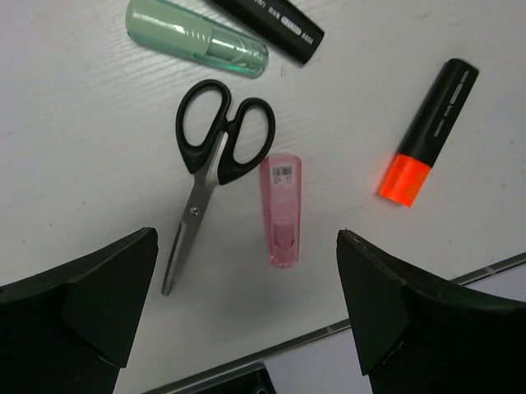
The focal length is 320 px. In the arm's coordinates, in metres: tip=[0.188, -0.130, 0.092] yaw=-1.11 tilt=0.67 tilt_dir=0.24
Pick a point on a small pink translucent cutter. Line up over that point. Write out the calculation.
Small pink translucent cutter: at (280, 168)
Spot straight below the gripper: (230, 197)
Error right in the picture ≈ 0.033 m
Error up in the picture ≈ 0.022 m
Picture right, in the arm's axes = (cos(yaw), sin(yaw)) = (cos(-1.11), sin(-1.11)) = (0.445, -0.896)
Picture up, in the arm's axes = (-sin(yaw), cos(yaw)) = (0.896, 0.445)
Move = error right * picture right + error up * picture up = 0.033 * (0.445, -0.896) + 0.022 * (0.896, 0.445) = (0.034, -0.020) m
Target = tip + move = (0.188, -0.130) + (0.034, -0.020) = (0.222, -0.150) m
Length of the move = sqrt(0.034^2 + (-0.020)^2) = 0.039 m
Lined up to begin with (within 0.02 m)? 0.039 >= 0.02, so no
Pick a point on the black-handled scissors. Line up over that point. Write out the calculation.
Black-handled scissors: at (212, 164)
Spot straight below the gripper: (230, 197)
Error right in the picture ≈ -0.012 m
Error up in the picture ≈ 0.025 m
Picture right, in the arm's axes = (cos(yaw), sin(yaw)) = (cos(-1.11), sin(-1.11)) = (0.445, -0.896)
Picture up, in the arm's axes = (-sin(yaw), cos(yaw)) = (0.896, 0.445)
Move = error right * picture right + error up * picture up = -0.012 * (0.445, -0.896) + 0.025 * (0.896, 0.445) = (0.017, 0.022) m
Target = tip + move = (0.188, -0.130) + (0.017, 0.022) = (0.205, -0.108) m
Length of the move = sqrt(0.017^2 + 0.022^2) = 0.028 m
Lined up to begin with (within 0.02 m)? 0.028 >= 0.02, so no
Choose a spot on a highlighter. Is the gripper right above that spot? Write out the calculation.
Highlighter: at (431, 126)
Spot straight below the gripper: (230, 197)
Error right in the picture ≈ 0.138 m
Error up in the picture ≈ 0.049 m
Picture right, in the arm's axes = (cos(yaw), sin(yaw)) = (cos(-1.11), sin(-1.11)) = (0.445, -0.896)
Picture up, in the arm's axes = (-sin(yaw), cos(yaw)) = (0.896, 0.445)
Move = error right * picture right + error up * picture up = 0.138 * (0.445, -0.896) + 0.049 * (0.896, 0.445) = (0.105, -0.102) m
Target = tip + move = (0.188, -0.130) + (0.105, -0.102) = (0.293, -0.232) m
Length of the move = sqrt(0.105^2 + (-0.102)^2) = 0.146 m
Lined up (within 0.02 m)? 0.146 >= 0.02, so no
